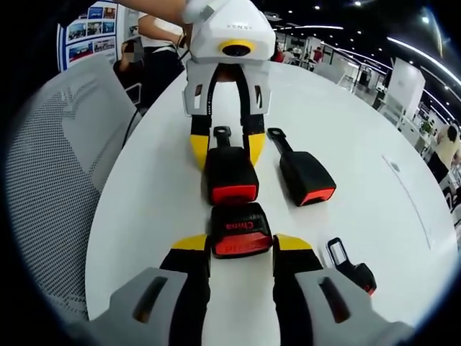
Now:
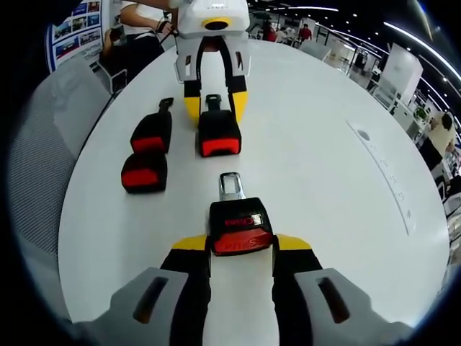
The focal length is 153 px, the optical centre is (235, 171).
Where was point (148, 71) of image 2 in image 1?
[177, 86]
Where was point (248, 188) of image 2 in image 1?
[339, 234]
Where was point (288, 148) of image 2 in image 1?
[354, 190]
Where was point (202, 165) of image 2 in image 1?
[296, 214]
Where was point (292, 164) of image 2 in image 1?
[361, 206]
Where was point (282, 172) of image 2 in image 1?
[357, 215]
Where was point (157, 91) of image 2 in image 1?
hidden
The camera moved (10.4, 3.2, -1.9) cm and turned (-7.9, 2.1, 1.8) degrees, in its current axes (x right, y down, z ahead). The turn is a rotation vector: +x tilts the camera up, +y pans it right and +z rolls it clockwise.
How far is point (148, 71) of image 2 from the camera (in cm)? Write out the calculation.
In image 1: (177, 86)
Lens distortion: too large to triangulate
Depth ≈ 42.7 cm
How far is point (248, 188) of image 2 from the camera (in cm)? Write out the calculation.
In image 1: (339, 234)
Lens distortion: too large to triangulate
Depth ≈ 16.9 cm
